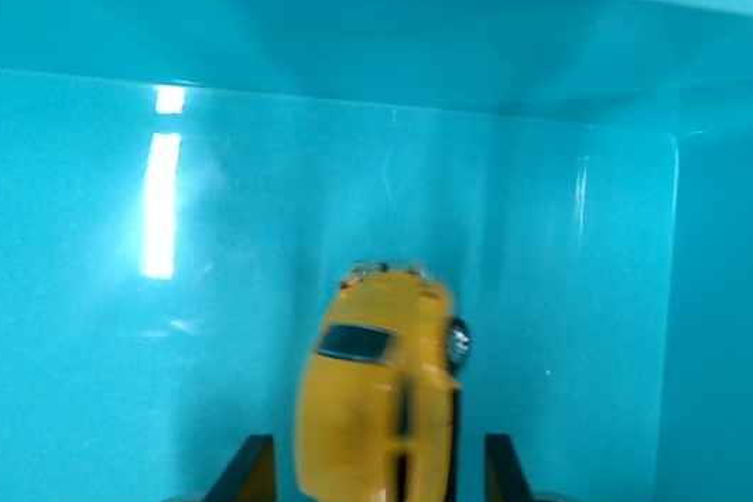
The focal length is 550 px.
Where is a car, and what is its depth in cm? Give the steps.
Position in the image: (382, 388)
Edges: (295, 420), (458, 427)
Apparent span = sqrt((458 - 295)^2 + (427 - 420)^2) = 163 px
Physical span: about 4.3 cm
Depth = focal length * physical span / apparent span = 550 * 4.3 / 163 = 14.5 cm
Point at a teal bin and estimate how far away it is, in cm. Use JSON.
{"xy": [221, 105], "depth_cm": 17.5}
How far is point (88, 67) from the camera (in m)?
0.161
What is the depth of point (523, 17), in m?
0.124
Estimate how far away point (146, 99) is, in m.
0.171
